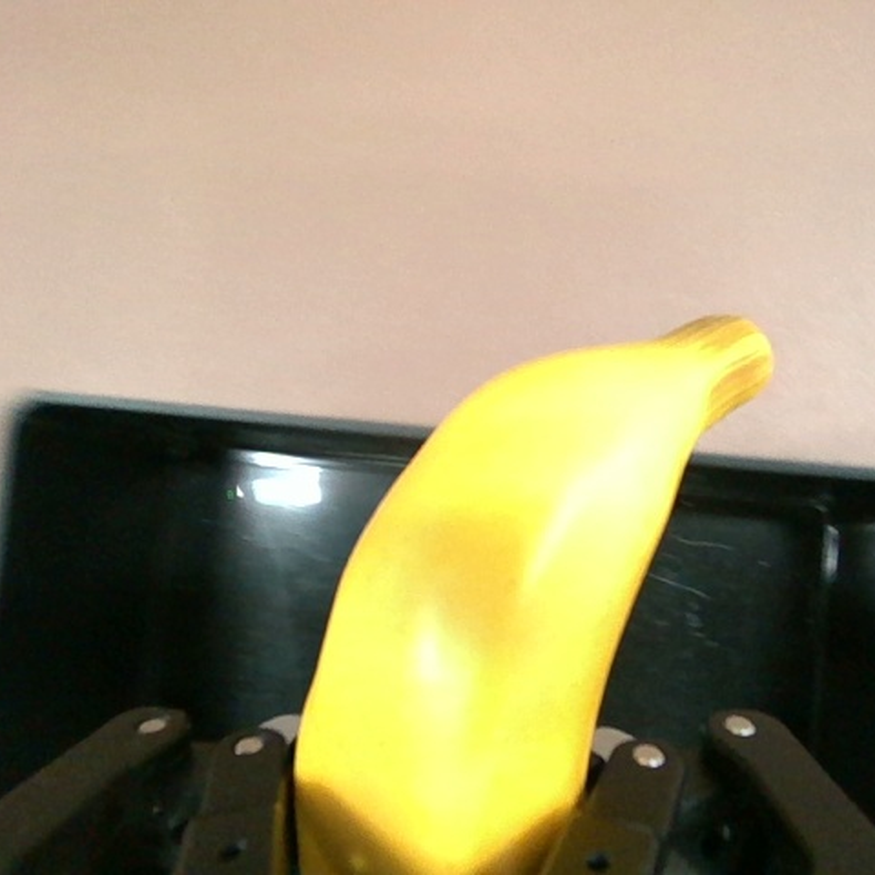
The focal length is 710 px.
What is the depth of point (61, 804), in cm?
10.0
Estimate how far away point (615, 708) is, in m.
0.310
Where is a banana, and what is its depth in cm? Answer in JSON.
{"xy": [516, 549], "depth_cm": 10.4}
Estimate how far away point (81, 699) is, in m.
0.274
